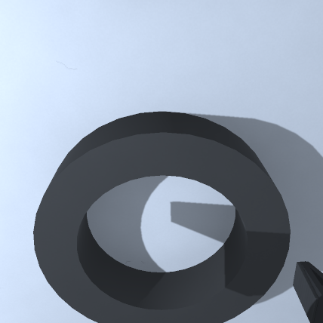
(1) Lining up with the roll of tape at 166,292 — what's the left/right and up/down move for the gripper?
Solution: right 1.2 centimeters; down 5.8 centimeters
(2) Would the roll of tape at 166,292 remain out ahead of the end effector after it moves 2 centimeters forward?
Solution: yes
